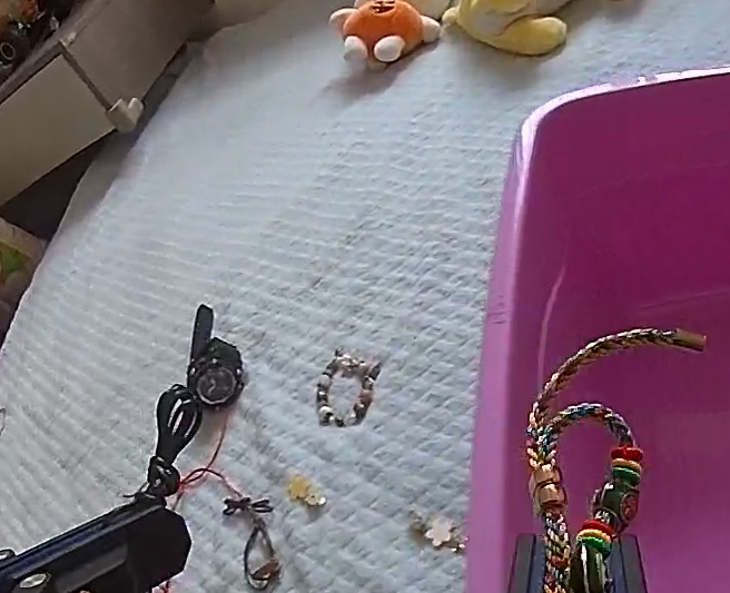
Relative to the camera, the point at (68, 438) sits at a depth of 0.78 meters.
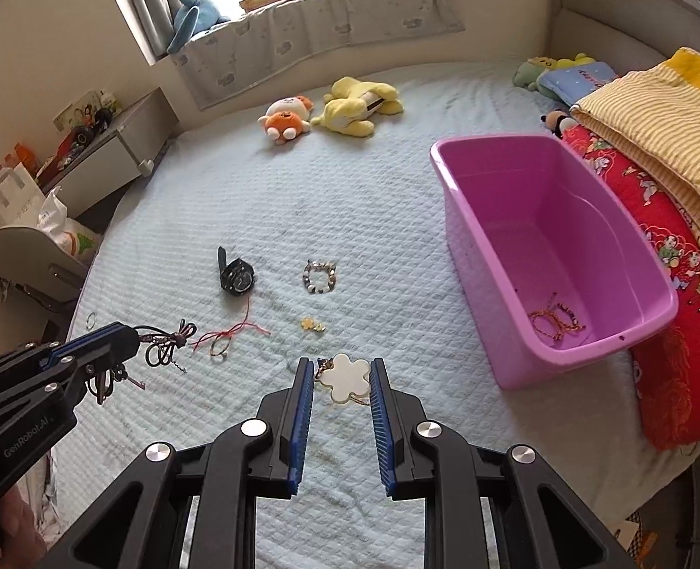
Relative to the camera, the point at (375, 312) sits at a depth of 0.49 meters.
